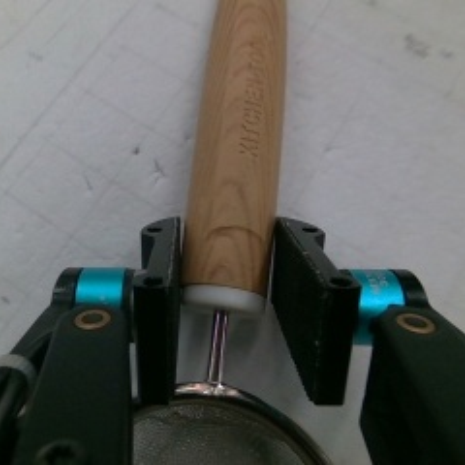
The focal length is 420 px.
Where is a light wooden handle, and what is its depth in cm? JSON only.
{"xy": [237, 146], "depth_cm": 9.1}
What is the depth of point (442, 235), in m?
0.117
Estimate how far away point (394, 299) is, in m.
0.073
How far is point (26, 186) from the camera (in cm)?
12.1
